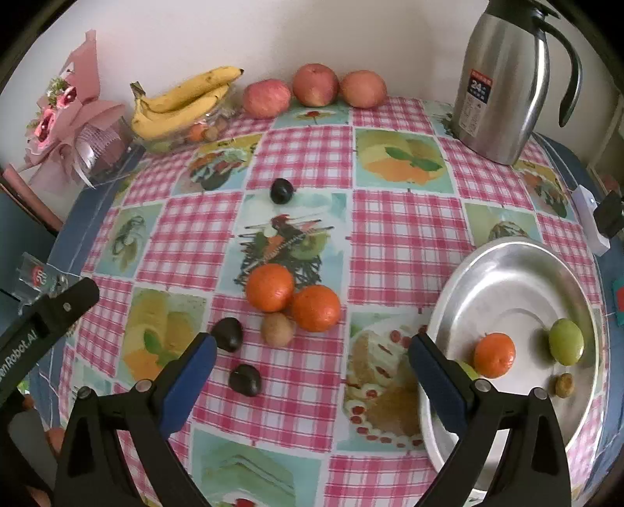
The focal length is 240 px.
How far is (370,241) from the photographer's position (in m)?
0.213

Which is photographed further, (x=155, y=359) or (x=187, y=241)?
(x=187, y=241)

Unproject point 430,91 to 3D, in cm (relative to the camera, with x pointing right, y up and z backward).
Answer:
(21.6, 31.9, -30.4)

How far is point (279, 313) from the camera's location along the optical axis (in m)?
0.179

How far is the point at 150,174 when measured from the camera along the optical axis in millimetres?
318

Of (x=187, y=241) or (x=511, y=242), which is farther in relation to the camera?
(x=187, y=241)

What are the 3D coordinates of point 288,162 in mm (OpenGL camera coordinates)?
(-28, 129, -271)

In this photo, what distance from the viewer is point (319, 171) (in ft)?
0.844

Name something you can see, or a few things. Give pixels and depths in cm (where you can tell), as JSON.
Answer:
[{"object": "green pear-like fruit", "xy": [566, 341]}, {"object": "pink-checked tablecloth", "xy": [394, 234], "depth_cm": 21.3}, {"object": "tiny brownish fruit", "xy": [564, 385]}, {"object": "small brown kiwi-like fruit", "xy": [278, 330], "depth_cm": 17.0}]

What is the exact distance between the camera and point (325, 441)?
0.486 feet

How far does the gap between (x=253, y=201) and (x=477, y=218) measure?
9.77 inches

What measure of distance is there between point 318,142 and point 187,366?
11.46 inches

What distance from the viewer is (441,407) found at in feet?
0.232

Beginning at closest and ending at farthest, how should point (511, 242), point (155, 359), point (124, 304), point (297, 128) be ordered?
1. point (511, 242)
2. point (155, 359)
3. point (124, 304)
4. point (297, 128)

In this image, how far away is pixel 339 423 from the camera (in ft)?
0.504

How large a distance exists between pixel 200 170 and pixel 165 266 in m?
0.148

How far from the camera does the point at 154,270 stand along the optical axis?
236 millimetres

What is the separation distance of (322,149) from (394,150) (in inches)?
3.57
